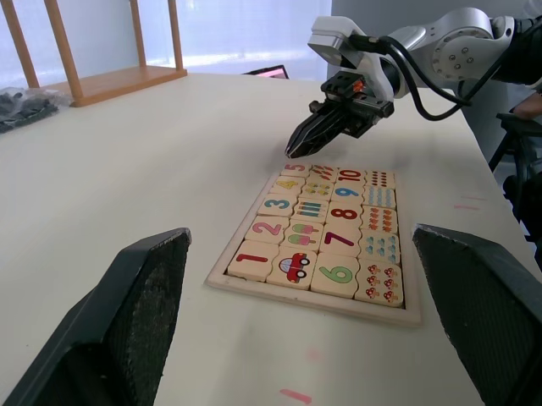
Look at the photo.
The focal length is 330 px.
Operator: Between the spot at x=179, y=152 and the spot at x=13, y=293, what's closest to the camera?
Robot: spot at x=13, y=293
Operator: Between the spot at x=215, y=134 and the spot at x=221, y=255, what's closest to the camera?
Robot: spot at x=221, y=255
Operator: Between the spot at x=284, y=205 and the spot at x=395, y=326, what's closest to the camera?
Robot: spot at x=395, y=326
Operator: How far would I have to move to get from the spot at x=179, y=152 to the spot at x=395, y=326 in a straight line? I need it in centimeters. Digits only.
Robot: 30.6
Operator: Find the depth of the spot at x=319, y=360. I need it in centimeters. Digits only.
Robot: 16.8
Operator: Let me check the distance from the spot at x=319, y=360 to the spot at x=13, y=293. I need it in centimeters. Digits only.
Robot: 19.1
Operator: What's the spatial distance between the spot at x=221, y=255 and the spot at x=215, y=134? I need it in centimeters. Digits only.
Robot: 25.5
